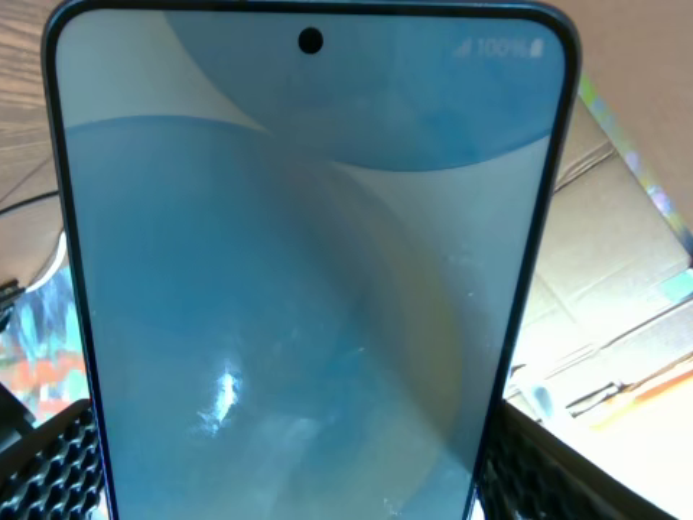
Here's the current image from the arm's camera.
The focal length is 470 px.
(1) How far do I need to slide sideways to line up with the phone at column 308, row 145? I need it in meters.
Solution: Roughly 0.005 m to the right.
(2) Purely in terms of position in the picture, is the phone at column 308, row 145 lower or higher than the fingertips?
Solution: The phone at column 308, row 145 is higher in the picture.
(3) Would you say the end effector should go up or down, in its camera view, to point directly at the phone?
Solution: Go up.
